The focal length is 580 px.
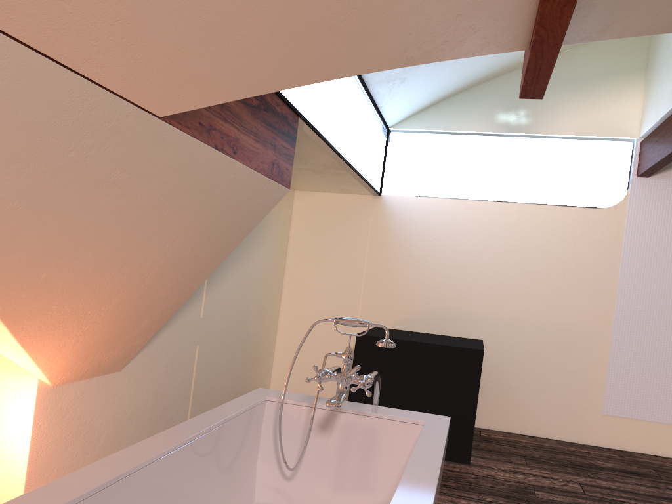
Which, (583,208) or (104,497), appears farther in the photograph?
(583,208)

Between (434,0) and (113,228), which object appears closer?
(434,0)

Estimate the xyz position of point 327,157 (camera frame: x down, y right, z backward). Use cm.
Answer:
(-76, -5, -373)

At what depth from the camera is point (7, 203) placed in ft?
4.80

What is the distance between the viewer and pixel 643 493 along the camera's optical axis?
3660 millimetres

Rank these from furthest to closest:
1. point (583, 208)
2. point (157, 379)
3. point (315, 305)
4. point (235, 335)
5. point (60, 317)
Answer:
point (315, 305) → point (583, 208) → point (235, 335) → point (157, 379) → point (60, 317)

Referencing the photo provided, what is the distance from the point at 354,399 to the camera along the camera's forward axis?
4.07 meters

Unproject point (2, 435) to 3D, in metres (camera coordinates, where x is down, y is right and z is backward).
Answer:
(0.68, -1.42, -2.48)

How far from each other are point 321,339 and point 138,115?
3845 mm

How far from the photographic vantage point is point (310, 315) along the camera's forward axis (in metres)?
5.30

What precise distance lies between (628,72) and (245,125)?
3.90 metres

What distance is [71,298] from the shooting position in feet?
6.78

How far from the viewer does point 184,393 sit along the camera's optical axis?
3.75m

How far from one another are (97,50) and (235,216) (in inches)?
52.1

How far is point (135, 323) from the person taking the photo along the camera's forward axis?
2675 millimetres

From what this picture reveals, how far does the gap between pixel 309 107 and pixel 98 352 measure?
163cm

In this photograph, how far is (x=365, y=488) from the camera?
7.10ft

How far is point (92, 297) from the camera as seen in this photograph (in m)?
2.18

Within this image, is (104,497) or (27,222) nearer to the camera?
(104,497)

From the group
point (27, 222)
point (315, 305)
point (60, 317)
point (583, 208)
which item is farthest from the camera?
point (315, 305)

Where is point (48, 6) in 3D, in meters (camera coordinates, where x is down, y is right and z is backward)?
(-0.51, -0.55, -1.10)

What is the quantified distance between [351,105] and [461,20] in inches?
88.1

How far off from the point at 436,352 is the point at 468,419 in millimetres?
487
